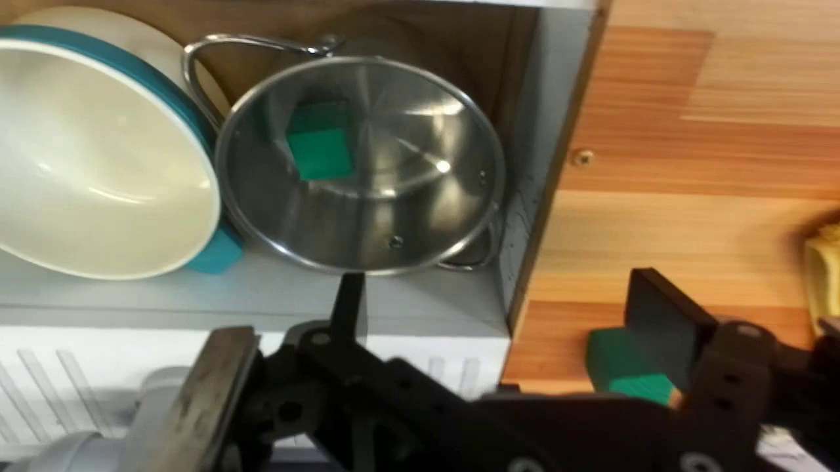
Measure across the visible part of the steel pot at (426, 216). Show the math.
Physical size ≈ 12.7 cm
Edge pixels: (216, 152), (505, 176)
Size in pixels = √((505 − 216)² + (176 − 152)²) = 290 px
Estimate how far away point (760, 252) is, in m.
0.205
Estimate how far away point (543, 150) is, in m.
0.196
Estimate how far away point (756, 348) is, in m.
0.104
